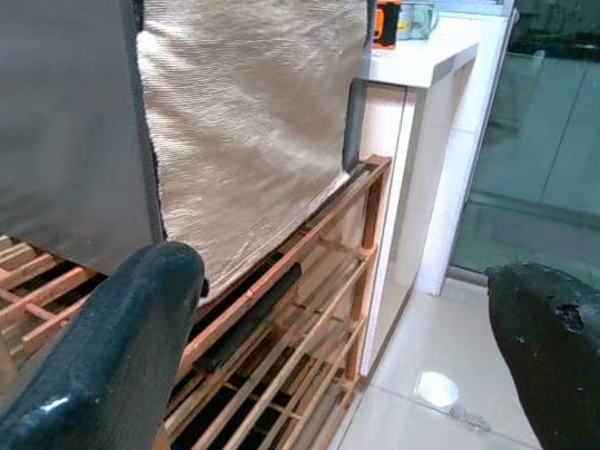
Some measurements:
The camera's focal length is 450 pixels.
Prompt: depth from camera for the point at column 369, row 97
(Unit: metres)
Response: 0.742 m

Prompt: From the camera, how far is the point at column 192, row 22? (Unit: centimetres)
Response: 28.8 cm

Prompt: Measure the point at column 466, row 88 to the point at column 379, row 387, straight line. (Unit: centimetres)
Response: 74.8 cm

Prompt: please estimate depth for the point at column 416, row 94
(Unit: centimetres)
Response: 71.5 cm

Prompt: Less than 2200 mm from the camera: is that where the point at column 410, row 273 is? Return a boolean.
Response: True

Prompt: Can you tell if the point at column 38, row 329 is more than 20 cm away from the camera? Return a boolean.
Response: True

